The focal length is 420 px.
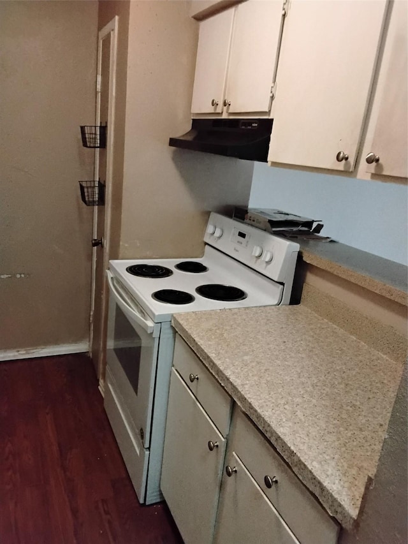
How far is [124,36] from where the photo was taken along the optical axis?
1988mm

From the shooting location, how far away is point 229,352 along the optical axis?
4.33 ft

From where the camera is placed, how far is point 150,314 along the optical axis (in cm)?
161

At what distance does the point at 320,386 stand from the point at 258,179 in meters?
1.71

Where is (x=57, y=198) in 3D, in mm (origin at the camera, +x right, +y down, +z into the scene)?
(-925, -466, 2646)

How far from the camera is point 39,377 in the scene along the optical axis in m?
2.69

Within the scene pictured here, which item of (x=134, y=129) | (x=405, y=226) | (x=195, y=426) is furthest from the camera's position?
(x=405, y=226)

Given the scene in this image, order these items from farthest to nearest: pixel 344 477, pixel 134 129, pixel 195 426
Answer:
pixel 134 129 > pixel 195 426 > pixel 344 477

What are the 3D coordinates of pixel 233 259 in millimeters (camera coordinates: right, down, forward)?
(146, -64, 2121)

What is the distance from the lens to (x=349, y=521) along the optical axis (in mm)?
792

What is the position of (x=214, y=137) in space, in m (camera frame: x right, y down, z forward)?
(0.05, -0.59, 1.86)

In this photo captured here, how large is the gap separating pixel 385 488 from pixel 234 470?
58 cm

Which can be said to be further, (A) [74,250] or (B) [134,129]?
(A) [74,250]

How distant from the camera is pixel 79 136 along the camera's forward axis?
2588 millimetres

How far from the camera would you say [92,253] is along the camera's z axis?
2.81 metres

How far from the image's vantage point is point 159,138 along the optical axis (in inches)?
83.0

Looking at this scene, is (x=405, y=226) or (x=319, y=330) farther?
(x=405, y=226)

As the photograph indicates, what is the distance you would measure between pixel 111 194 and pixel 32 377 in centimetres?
130

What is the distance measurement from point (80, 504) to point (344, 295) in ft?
4.67

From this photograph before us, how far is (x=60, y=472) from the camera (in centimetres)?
196

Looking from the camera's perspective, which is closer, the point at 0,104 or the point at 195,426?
the point at 195,426

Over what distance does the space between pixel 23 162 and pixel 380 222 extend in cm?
223

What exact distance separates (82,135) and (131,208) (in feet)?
2.12
